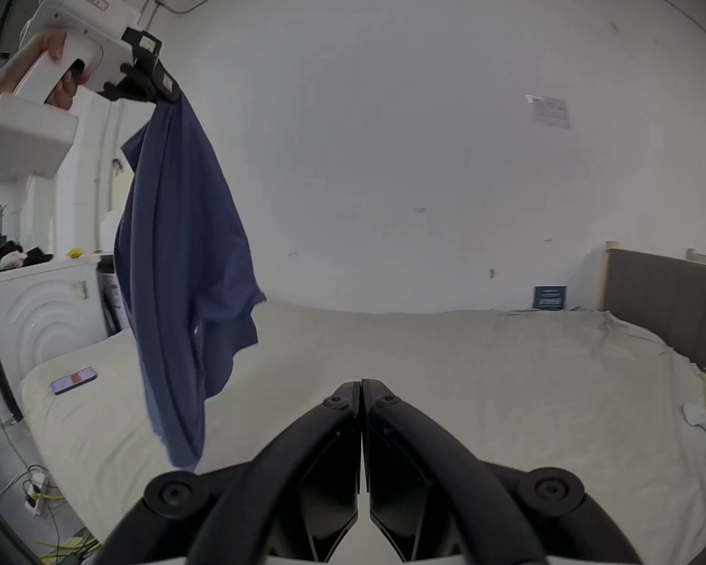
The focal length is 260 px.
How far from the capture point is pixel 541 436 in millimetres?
356

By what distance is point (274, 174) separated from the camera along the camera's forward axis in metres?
1.299

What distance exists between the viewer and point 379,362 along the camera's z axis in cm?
71.9

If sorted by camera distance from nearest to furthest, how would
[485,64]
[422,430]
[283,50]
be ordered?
[422,430]
[485,64]
[283,50]

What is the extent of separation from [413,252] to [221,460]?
1059 millimetres

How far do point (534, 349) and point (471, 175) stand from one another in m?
0.775

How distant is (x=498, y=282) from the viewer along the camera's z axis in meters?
1.090

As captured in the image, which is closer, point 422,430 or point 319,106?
point 422,430

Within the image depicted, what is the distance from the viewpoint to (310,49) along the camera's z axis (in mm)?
1094

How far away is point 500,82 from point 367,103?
668 millimetres

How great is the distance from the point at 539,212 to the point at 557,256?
224mm

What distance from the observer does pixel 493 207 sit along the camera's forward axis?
103.5 centimetres

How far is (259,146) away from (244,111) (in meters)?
0.286

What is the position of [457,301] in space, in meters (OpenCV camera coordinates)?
(0.482, 0.091, 1.158)

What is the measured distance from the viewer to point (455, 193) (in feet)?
3.522

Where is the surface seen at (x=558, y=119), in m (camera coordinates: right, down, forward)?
(0.973, -0.766, 0.839)

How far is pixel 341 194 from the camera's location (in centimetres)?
122.1

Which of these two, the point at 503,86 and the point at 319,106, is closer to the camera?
the point at 503,86

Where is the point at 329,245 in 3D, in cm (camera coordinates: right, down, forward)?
(-11.7, -18.1, 128.5)

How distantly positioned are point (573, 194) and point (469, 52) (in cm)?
86.1

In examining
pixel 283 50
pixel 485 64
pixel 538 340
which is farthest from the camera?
pixel 283 50

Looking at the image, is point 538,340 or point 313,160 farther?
point 313,160

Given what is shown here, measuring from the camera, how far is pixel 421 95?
101.2 cm
